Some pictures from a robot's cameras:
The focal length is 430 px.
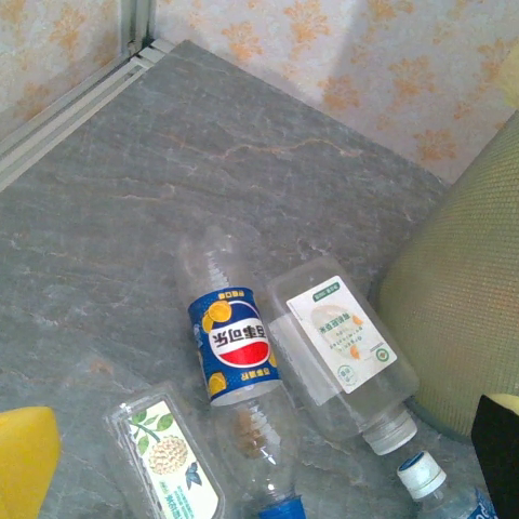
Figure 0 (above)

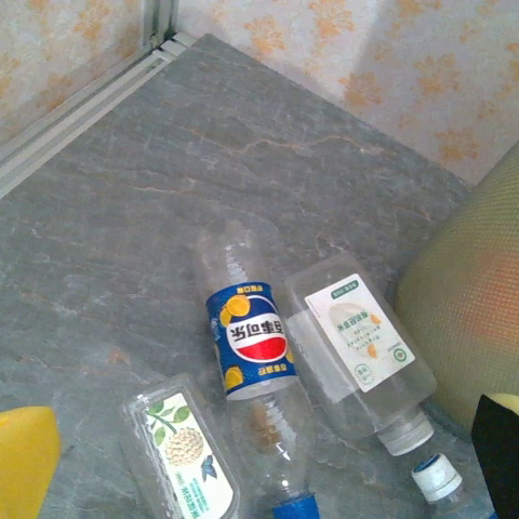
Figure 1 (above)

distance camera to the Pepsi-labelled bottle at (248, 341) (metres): 0.31
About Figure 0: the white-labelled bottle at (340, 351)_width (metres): 0.09
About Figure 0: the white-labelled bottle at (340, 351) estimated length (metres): 0.16
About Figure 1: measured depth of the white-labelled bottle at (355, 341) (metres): 0.34
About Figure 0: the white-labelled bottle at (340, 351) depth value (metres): 0.34
